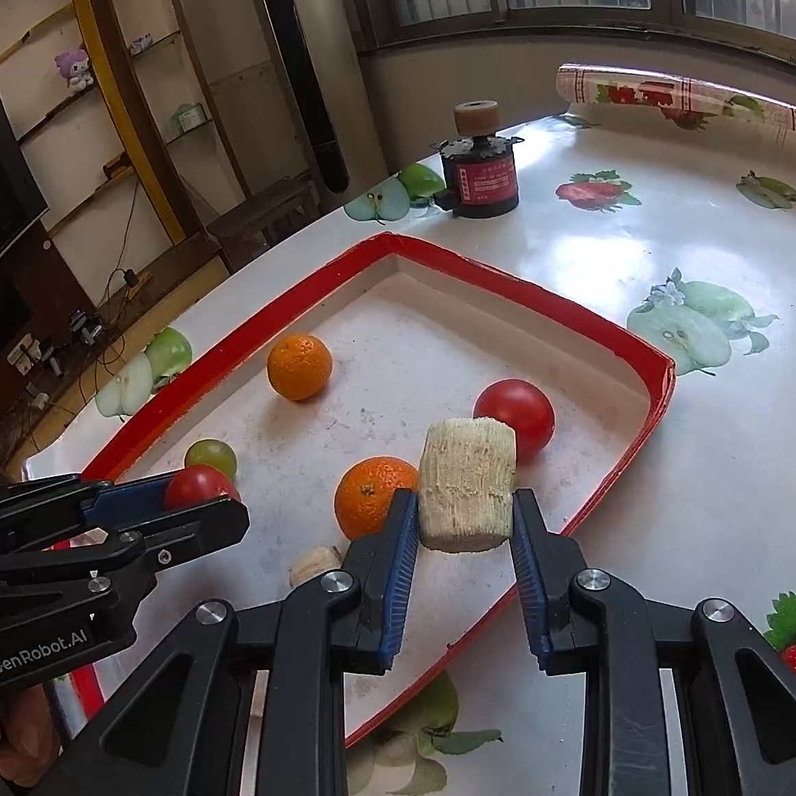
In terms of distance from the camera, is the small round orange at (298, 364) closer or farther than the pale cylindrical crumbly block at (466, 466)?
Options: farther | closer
farther

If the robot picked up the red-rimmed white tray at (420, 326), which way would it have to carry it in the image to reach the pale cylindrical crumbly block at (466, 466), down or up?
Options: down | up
down

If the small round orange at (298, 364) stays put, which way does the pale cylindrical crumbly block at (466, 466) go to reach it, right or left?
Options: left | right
left

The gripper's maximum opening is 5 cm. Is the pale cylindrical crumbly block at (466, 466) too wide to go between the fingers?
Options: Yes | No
No

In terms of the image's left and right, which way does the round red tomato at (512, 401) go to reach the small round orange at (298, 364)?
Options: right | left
left

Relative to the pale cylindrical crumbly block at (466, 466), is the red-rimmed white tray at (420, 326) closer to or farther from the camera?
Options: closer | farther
farther

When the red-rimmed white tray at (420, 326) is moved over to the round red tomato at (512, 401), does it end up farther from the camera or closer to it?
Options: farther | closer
closer

